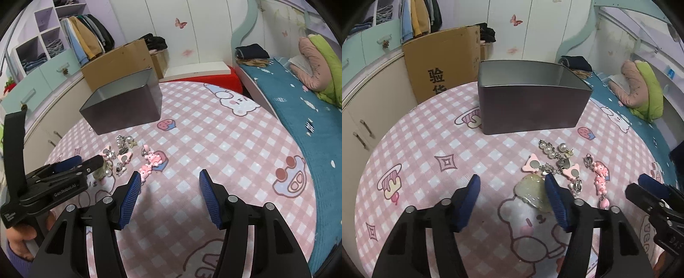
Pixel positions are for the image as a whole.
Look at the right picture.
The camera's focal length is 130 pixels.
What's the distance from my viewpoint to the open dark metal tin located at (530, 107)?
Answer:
0.146 meters
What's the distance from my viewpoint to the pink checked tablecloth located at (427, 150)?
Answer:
0.145 meters
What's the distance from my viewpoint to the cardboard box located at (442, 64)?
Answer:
0.581 meters
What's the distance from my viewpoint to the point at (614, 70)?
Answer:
1.248 meters
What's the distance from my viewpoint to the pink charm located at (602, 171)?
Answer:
0.141 meters
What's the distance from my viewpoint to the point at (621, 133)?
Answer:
0.203 meters
